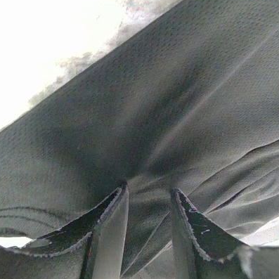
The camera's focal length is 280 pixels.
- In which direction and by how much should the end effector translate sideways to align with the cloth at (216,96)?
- Probably 0.032 m to the right.
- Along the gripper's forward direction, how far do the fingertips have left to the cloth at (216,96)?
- 0.021 m.
